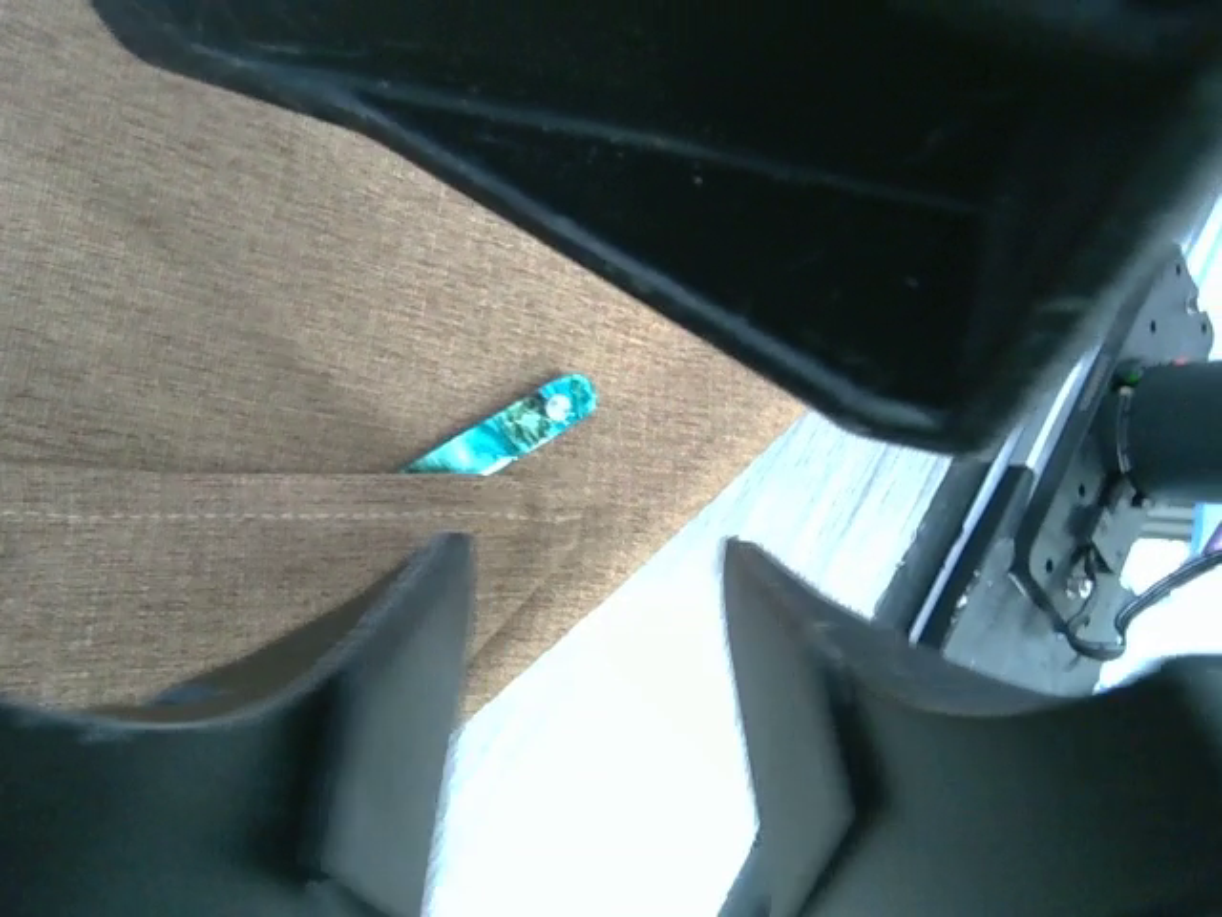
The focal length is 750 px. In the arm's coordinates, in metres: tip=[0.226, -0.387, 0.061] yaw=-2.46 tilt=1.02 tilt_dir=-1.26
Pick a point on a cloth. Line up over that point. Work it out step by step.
Cloth: at (252, 310)
Where the gripper would land: (510, 542)
Error right in the picture ~ -0.059 m
Error up in the picture ~ 0.050 m
Picture right, in the arm's axes = (cos(yaw), sin(yaw)) = (cos(-2.46), sin(-2.46)) = (-0.777, -0.630)
Picture up, in the arm's axes = (-sin(yaw), cos(yaw)) = (0.630, -0.777)
Move = error right * picture right + error up * picture up = -0.059 * (-0.777, -0.630) + 0.050 * (0.630, -0.777) = (0.077, -0.002) m
Goal = tip + move = (0.226, -0.387) + (0.077, -0.002) = (0.303, -0.389) m
Distance to move = sqrt(0.077**2 + (-0.002)**2) = 0.077 m
Lined up before the move (within 0.02 m)? 0.077 >= 0.02, so no
